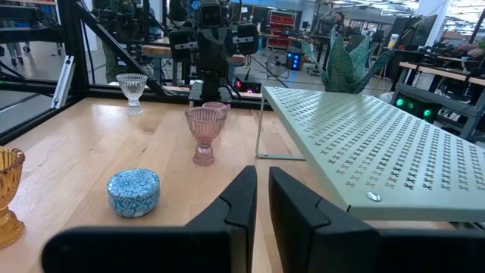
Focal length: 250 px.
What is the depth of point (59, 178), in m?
0.347
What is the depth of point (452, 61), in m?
2.908
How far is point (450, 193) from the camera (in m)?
0.183
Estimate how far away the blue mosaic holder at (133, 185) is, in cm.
31.9
